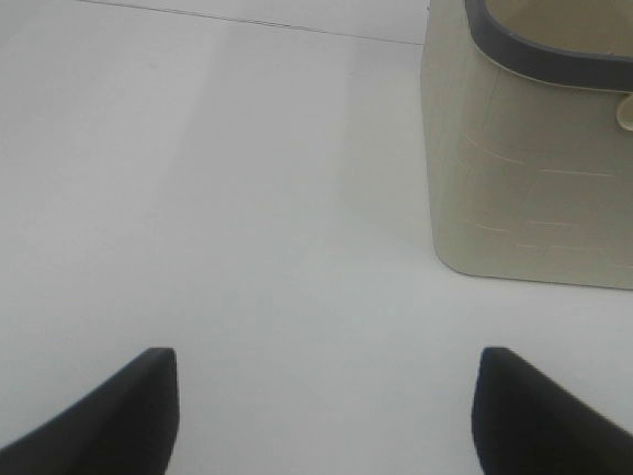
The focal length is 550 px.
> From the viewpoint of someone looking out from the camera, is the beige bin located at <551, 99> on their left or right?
right
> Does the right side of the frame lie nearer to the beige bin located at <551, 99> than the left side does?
yes
